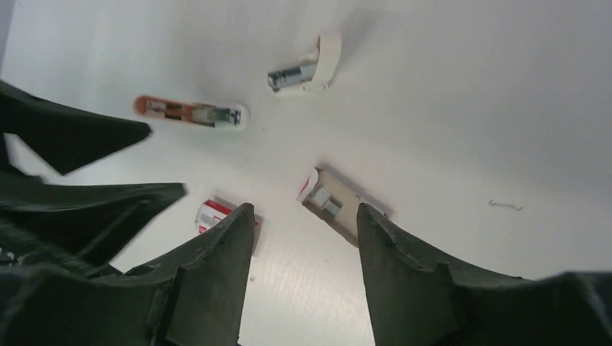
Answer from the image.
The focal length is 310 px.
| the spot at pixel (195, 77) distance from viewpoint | 35.7 centimetres |
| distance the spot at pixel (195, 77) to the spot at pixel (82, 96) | 21.3 centimetres |
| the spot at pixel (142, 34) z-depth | 39.7 centimetres |
